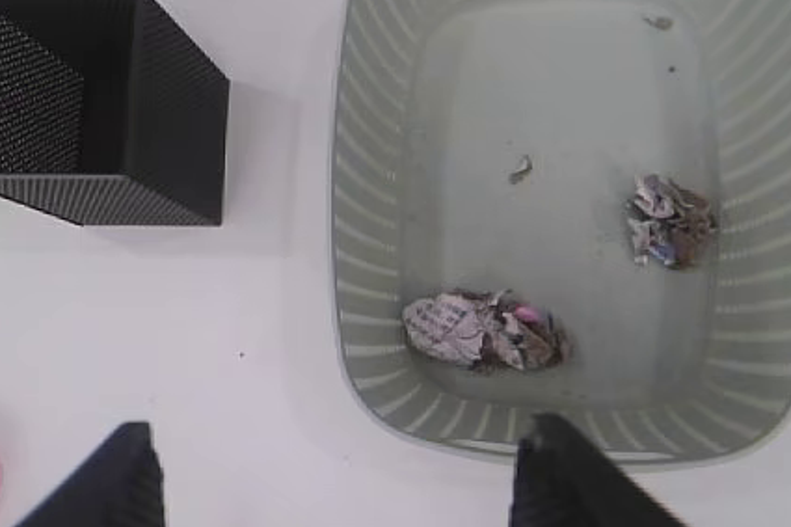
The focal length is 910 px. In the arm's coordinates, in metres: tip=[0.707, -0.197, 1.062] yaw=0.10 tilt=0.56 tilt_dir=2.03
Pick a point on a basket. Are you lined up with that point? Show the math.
Basket: at (375, 123)
Spot straight below the gripper: (454, 369)
Offset right in the image ≈ -0.028 m
Offset up in the image ≈ 0.099 m
Image right, in the arm's axes = (cos(yaw), sin(yaw)) = (cos(0.10), sin(0.10)) = (0.995, 0.100)
Image up, in the arm's axes = (-sin(yaw), cos(yaw)) = (-0.100, 0.995)
Move = offset right · image right + offset up · image up = -0.028 · (0.995, 0.100) + 0.099 · (-0.100, 0.995) = (-0.038, 0.096) m
Target = tip + move = (0.707, -0.197) + (-0.038, 0.096) = (0.669, -0.101) m
Distance to move = √((-0.038)² + 0.096²) = 0.103 m
Lined up (within 0.02 m)? 0.103 ≥ 0.02, so no
